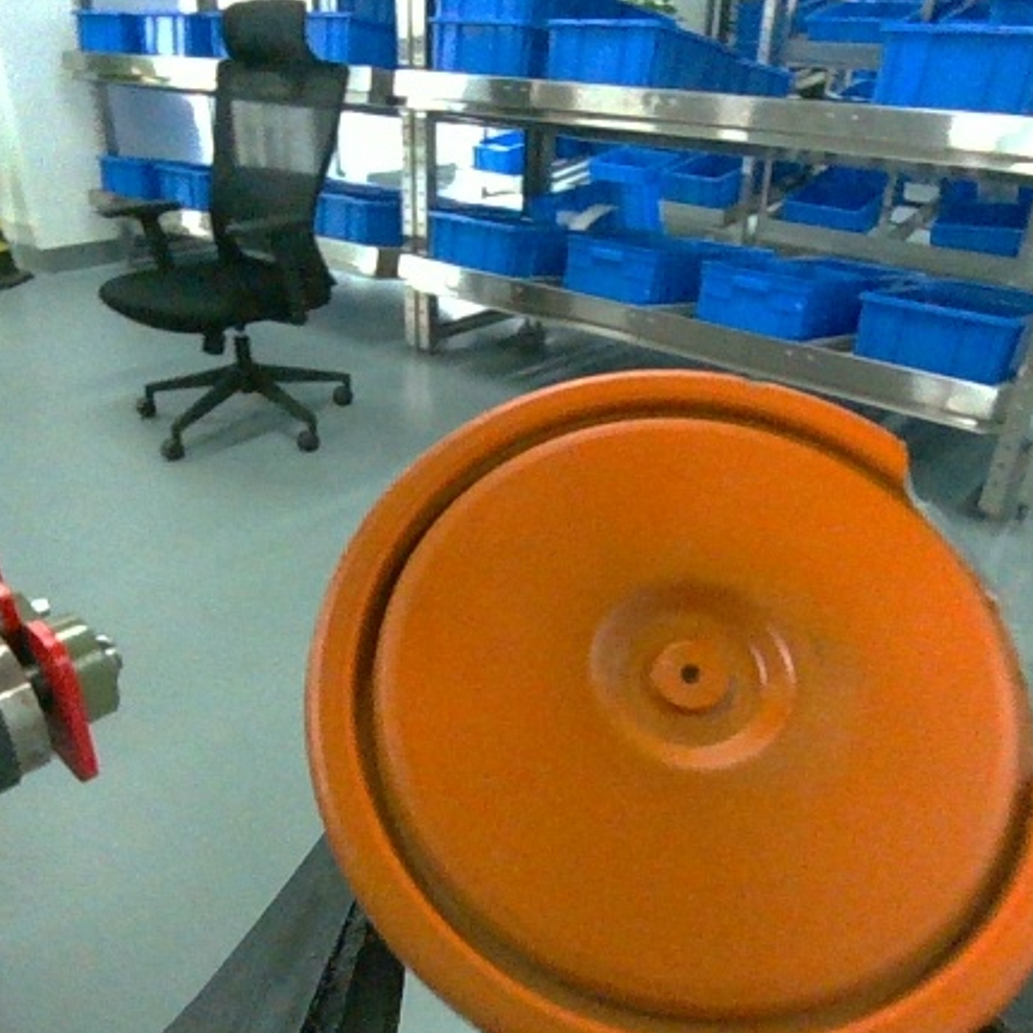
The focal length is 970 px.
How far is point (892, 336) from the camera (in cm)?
228.8
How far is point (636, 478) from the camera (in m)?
0.066
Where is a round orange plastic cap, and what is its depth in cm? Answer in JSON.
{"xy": [689, 729], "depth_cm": 6.6}
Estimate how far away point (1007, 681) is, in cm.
6.6
